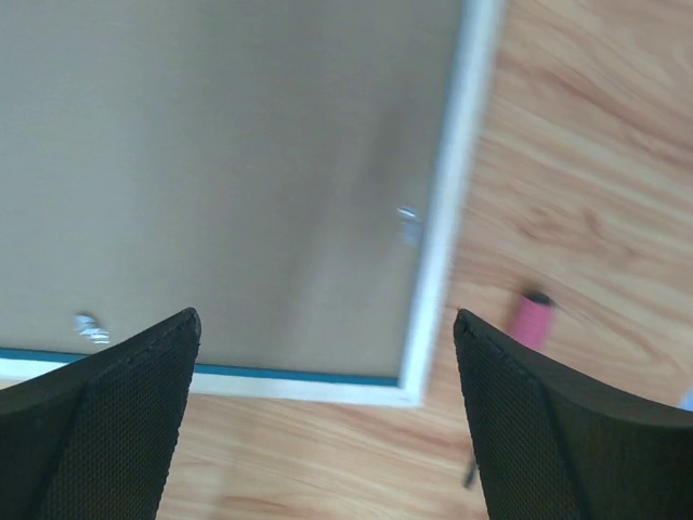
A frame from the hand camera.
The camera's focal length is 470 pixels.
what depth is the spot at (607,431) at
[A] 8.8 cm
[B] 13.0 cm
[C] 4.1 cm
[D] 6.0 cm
D
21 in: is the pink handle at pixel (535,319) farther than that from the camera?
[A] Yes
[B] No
B
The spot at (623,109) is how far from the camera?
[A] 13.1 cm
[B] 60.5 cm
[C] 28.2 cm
C
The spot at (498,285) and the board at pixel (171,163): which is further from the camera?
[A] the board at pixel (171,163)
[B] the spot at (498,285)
B
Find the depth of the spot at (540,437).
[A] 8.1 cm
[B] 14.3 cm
A
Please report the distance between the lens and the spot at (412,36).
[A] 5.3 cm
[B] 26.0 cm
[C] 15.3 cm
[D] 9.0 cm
B
